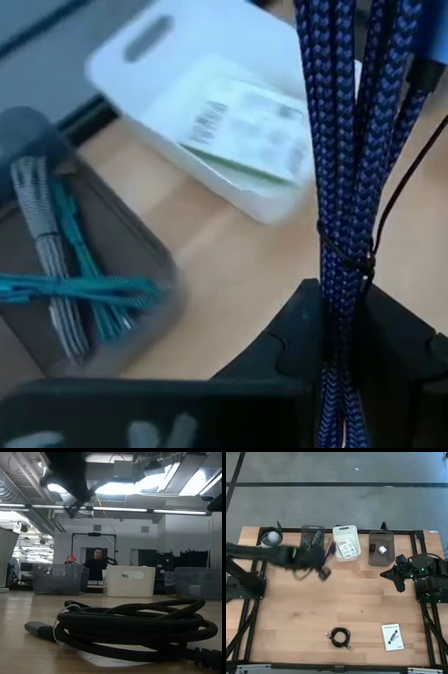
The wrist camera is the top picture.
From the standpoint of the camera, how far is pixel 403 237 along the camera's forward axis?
32.9cm

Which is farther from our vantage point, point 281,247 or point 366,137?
point 281,247

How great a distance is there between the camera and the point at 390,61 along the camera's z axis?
0.202 ft

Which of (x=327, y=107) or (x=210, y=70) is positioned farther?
(x=210, y=70)

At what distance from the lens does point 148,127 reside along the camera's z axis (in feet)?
1.09

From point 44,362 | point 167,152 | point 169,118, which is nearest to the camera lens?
point 44,362

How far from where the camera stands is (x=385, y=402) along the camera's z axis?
67 millimetres

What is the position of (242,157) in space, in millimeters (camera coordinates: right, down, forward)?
(17, -58, 353)

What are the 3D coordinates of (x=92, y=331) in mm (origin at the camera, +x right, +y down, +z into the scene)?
(-100, 84, 331)

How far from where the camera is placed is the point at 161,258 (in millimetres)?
352

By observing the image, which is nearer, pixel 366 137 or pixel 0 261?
pixel 366 137

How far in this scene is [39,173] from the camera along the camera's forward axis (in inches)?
14.09

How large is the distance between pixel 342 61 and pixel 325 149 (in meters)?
0.01

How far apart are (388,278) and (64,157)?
0.31 metres

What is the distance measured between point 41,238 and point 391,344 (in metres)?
0.32

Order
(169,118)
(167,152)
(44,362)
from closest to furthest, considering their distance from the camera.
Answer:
(44,362) < (167,152) < (169,118)

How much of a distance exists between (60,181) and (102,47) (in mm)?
120

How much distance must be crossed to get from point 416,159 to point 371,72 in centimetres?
32.1

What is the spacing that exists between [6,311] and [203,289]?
0.16 metres

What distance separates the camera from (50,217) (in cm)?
34.6

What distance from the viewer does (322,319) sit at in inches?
3.25

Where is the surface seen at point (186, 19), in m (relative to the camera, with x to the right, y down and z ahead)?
(-0.033, -0.187, 0.377)

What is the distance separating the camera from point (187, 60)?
0.41 metres
